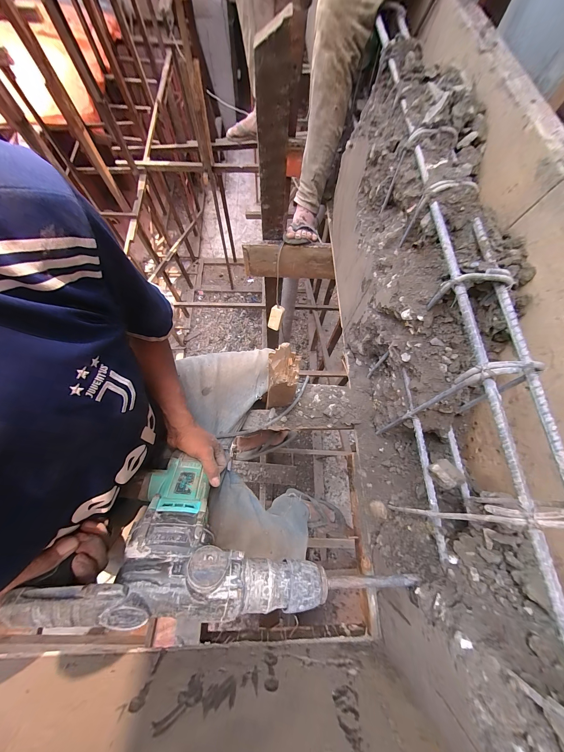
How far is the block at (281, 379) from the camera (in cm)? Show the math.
Opposite edges: (285, 342), (282, 407)
Actual span ≈ 13.6 cm
Span in the image = √((285 - 282)² + (407 - 342)²) = 65 px
Focal length ≈ 240 px
Depth = focal length · actual span / span in the image = 240 · 13.6 / 65 = 50.2 cm
